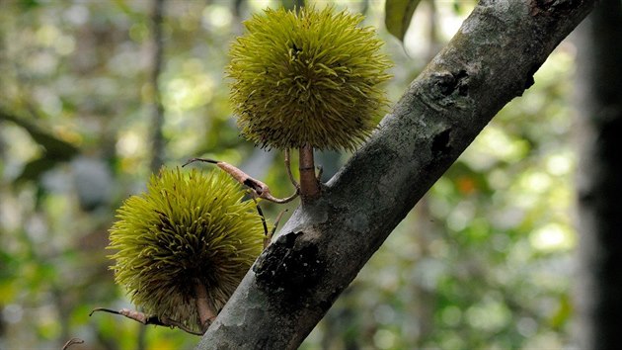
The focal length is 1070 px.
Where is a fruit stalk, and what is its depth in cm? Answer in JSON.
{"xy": [308, 174], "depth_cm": 54.2}
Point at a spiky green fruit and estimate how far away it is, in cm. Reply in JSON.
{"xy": [308, 79], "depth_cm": 57.5}
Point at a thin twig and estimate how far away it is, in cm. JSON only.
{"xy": [246, 180], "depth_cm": 55.4}
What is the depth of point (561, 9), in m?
0.553
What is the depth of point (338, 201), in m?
0.543
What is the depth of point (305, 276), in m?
0.528
